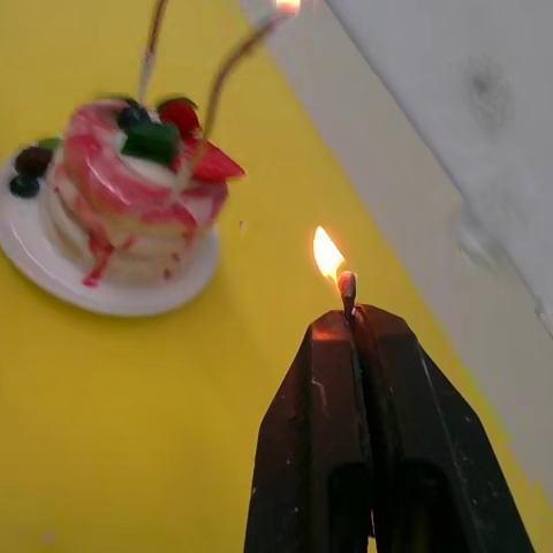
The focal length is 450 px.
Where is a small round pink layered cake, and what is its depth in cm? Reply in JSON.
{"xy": [114, 216], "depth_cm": 20.0}
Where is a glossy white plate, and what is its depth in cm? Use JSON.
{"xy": [22, 239], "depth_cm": 21.6}
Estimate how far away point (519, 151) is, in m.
0.598
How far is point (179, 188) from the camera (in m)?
0.206
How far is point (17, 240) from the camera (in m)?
0.214
